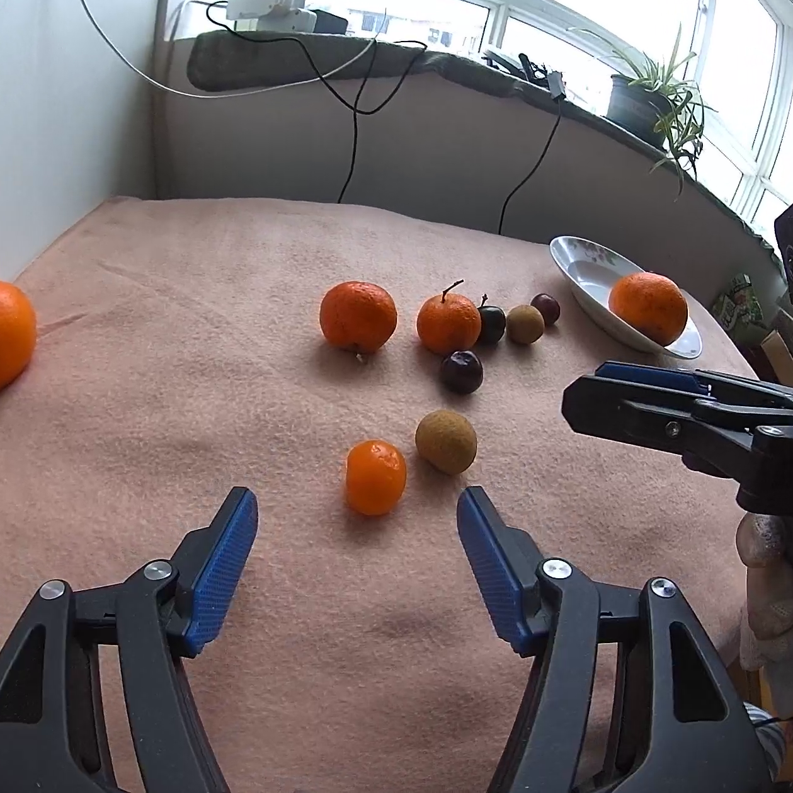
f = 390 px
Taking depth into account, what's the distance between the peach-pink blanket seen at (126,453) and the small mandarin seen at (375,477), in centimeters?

~10.6 cm

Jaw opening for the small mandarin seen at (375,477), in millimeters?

Close to 23 mm.

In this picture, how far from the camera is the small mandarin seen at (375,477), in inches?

Looks like 5.4 in.

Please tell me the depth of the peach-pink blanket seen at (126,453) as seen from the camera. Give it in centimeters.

Its depth is about 14.4 cm.

